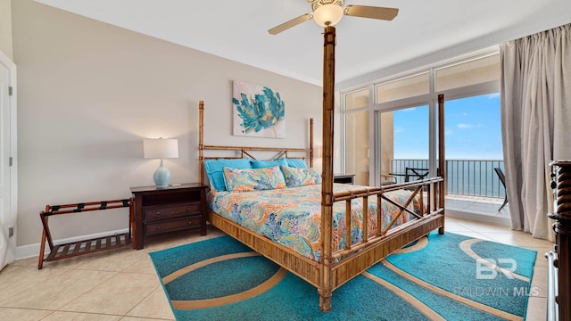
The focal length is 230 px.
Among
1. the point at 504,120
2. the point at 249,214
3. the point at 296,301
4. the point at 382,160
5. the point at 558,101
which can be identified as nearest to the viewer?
the point at 296,301

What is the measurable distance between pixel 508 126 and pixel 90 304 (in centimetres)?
509

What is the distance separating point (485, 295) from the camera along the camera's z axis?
5.76ft

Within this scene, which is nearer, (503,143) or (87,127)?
(87,127)

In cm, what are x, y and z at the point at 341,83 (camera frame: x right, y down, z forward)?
(132, -183, 542)

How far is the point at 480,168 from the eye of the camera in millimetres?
5391

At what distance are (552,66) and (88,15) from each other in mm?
5788

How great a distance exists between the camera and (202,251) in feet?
8.48

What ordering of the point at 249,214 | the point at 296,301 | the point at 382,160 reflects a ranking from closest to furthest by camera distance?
1. the point at 296,301
2. the point at 249,214
3. the point at 382,160

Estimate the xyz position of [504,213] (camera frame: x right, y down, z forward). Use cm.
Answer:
(369, 89, 384)

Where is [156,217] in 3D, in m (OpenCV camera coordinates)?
(-1.55, 0.68, 2.74)

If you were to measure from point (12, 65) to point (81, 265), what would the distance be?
2.16 m

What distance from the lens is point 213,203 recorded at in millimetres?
3111

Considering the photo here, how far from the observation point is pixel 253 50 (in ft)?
12.0

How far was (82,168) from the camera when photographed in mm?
2744

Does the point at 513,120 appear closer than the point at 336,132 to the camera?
Yes

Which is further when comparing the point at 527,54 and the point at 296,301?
the point at 527,54

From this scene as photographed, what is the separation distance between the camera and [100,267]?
221 cm

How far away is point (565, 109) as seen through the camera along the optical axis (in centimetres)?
279

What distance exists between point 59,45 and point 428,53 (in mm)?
5167

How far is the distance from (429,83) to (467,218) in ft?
8.02

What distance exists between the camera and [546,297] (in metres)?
1.71

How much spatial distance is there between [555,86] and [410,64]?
74.6 inches
